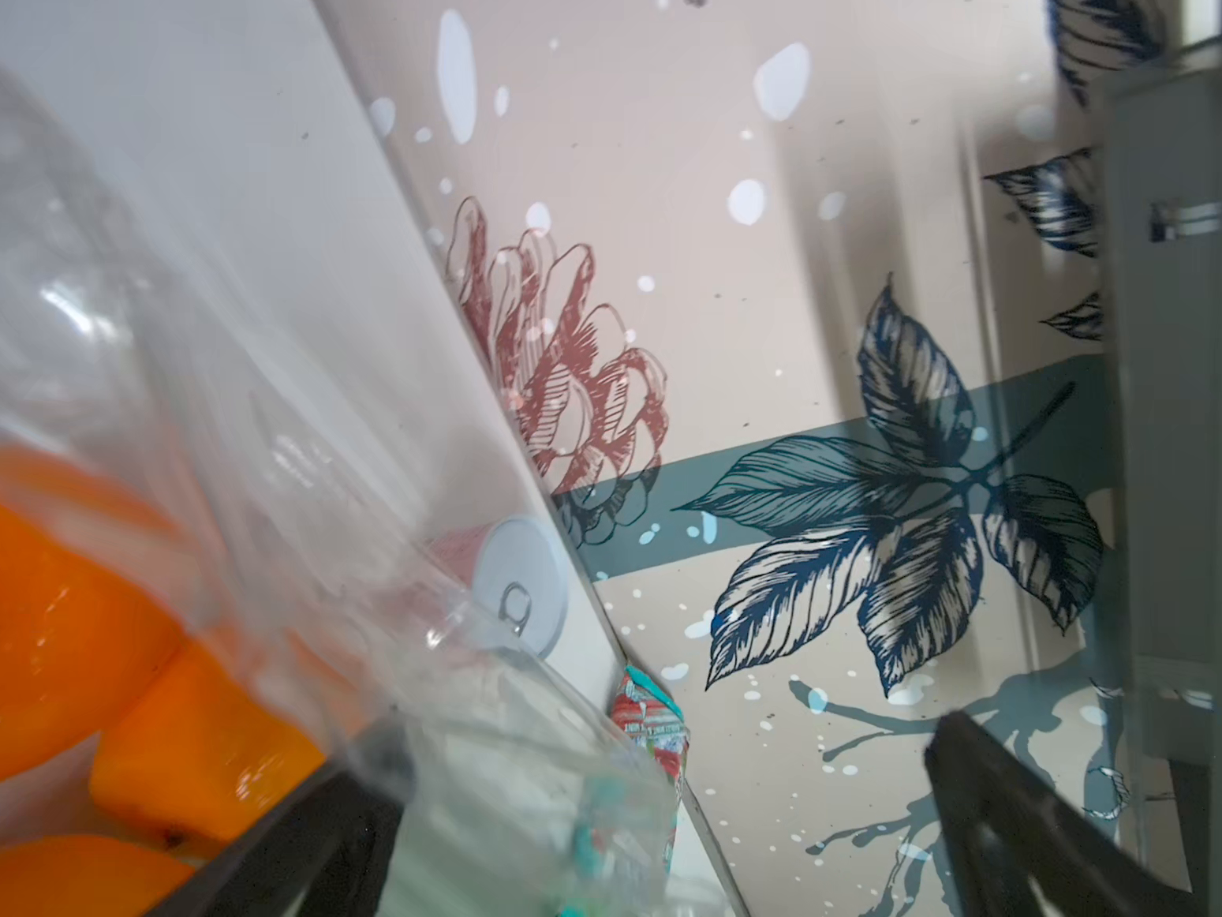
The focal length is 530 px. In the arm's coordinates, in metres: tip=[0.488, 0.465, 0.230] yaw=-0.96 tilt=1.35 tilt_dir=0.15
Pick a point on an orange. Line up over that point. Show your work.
Orange: at (72, 875)
Where the gripper would land: (193, 765)
Error right in the picture ≈ -0.017 m
Error up in the picture ≈ -0.022 m
Picture right, in the arm's axes = (cos(yaw), sin(yaw)) = (cos(-0.96), sin(-0.96)) = (0.574, -0.819)
Picture up, in the arm's axes = (-sin(yaw), cos(yaw)) = (0.819, 0.574)
Move = error right × picture right + error up × picture up = -0.017 × (0.574, -0.819) + (-0.022) × (0.819, 0.574) = (-0.028, 0.001) m
Target = tip + move = (0.488, 0.465) + (-0.028, 0.001) = (0.460, 0.466) m
Length of the move = √((-0.028)² + 0.001²) = 0.028 m
Lined up before the move (within 0.02 m)? 0.028 ≥ 0.02, so no
